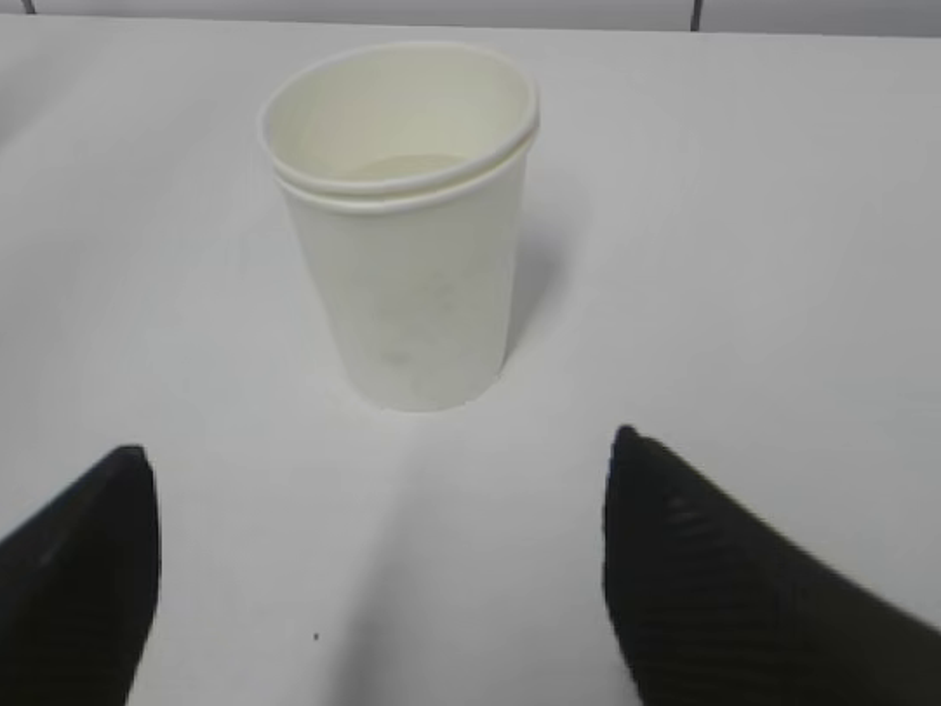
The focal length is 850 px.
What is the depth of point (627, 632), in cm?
10.6
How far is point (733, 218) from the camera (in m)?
0.305
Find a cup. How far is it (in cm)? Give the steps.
Location: (397, 145)
Opposite edges: (400, 44), (400, 407)
Size in the image = 407 − 44 = 363 px
Real size ≈ 10.4 cm
Distance from the camera = focal length × real size ÷ size in the image = 850 × 10.4 ÷ 363 = 24.4 cm
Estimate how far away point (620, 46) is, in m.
0.416
